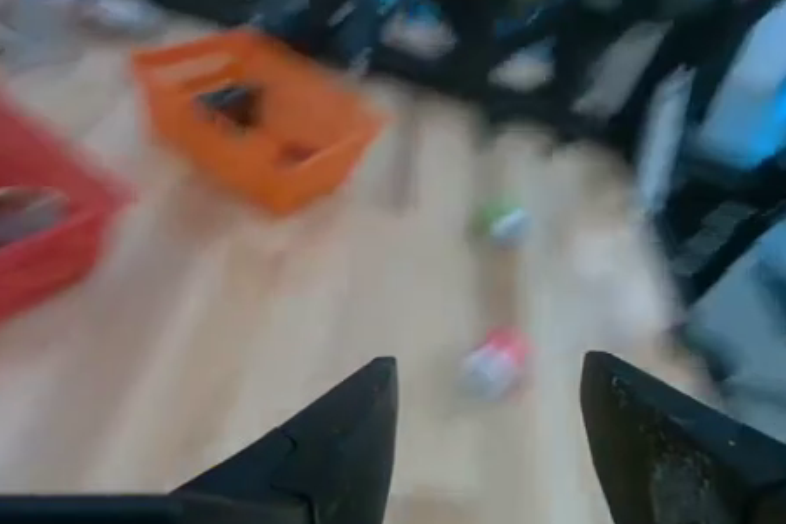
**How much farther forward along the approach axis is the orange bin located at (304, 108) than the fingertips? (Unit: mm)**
371 millimetres more.

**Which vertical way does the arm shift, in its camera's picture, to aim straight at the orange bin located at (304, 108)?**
Move the hand up.

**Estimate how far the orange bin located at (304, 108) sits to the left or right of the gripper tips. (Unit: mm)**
Looks like 124 millimetres to the left.

